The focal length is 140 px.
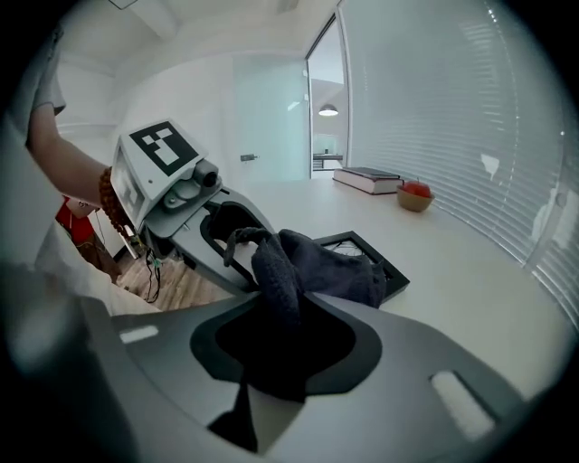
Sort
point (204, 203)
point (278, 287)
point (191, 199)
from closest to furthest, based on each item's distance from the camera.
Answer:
point (278, 287) → point (191, 199) → point (204, 203)

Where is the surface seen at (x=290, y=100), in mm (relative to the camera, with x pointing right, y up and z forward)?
(14, 1631, 1397)

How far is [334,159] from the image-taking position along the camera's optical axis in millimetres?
2145

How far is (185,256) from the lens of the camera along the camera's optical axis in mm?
105

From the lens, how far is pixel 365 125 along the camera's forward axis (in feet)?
2.24

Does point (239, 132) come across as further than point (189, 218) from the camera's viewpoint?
Yes

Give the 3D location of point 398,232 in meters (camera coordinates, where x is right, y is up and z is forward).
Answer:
(0.210, -0.012, 0.224)

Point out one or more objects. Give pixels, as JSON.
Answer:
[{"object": "cloth", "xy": [326, 272]}]

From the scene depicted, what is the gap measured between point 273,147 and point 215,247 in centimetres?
188.1

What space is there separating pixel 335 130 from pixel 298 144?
76.7 centimetres

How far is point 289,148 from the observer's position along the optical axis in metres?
1.72

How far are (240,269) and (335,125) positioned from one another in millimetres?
2524

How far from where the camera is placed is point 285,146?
1.69 m

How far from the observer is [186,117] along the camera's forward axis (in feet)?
3.98

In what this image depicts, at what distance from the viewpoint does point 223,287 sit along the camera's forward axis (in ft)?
0.39

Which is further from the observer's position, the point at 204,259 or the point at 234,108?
the point at 234,108

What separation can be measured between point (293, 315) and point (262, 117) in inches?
79.54

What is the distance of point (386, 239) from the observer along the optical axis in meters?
0.21
